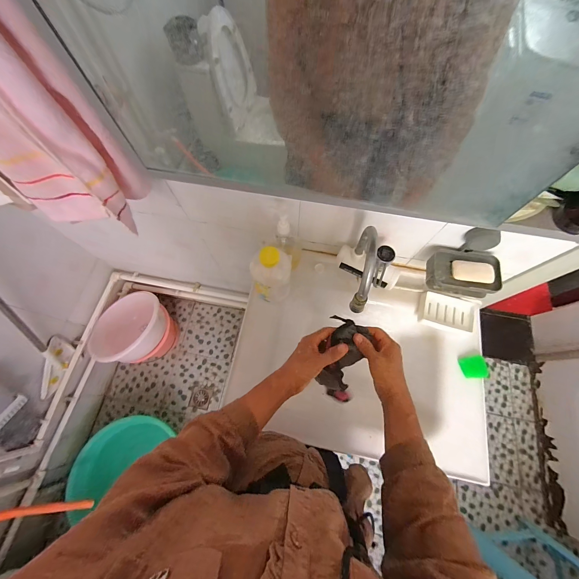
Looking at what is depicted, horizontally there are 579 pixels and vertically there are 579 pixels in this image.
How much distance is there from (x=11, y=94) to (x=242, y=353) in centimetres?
54.1

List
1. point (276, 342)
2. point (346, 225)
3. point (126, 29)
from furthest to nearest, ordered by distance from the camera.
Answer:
point (126, 29)
point (276, 342)
point (346, 225)

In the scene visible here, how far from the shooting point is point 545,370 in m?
1.28

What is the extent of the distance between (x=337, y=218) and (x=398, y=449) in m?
0.45

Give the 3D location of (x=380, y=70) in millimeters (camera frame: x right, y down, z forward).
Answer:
(69, -165, 194)

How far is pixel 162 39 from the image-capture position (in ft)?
4.01

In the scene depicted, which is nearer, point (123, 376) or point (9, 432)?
point (9, 432)

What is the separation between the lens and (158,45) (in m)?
1.22

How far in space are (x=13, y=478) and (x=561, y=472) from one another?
88.07 inches

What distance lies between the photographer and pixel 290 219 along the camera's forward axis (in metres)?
0.59

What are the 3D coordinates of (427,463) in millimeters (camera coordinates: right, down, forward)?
(199, 251, 369)

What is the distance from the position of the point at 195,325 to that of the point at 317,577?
4.592ft

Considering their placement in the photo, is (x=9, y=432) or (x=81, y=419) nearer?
(x=9, y=432)

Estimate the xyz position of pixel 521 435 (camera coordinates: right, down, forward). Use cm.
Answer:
(113.5, 71.6, 125.4)

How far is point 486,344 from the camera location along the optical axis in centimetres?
154.5

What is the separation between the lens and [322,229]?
2.067 ft

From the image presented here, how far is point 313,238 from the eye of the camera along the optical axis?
663 millimetres

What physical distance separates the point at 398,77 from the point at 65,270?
4.272 ft

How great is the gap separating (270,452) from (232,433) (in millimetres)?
105

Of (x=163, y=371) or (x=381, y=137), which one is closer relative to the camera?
(x=381, y=137)

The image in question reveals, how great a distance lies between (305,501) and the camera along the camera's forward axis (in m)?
0.29

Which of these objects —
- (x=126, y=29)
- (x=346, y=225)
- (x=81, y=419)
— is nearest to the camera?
(x=346, y=225)

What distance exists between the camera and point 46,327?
1.00 meters
